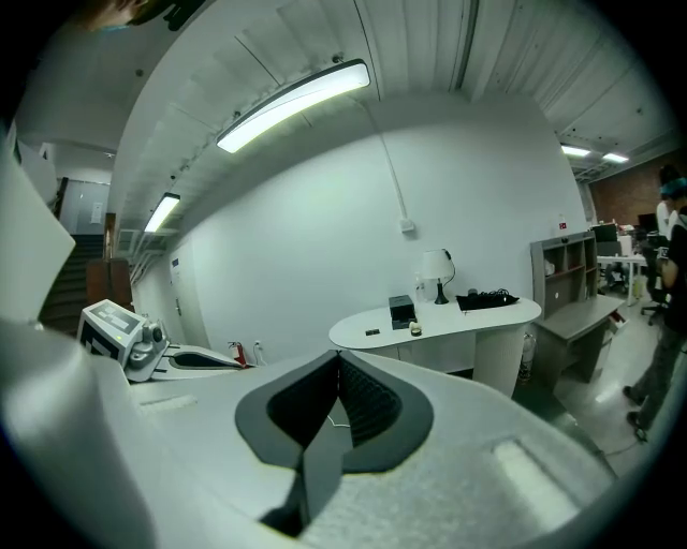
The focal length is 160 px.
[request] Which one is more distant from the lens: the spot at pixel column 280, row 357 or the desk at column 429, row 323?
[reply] The spot at pixel column 280, row 357
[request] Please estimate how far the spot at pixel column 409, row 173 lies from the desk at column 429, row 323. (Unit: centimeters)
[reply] 108.1 centimeters
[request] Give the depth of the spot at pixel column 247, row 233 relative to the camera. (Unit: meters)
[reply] 1.636 meters
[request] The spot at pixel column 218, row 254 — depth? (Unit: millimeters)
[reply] 1852 millimeters
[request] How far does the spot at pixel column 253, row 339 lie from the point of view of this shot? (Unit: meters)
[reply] 1.750 meters
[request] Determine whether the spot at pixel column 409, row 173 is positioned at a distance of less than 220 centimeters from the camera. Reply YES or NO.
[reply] YES
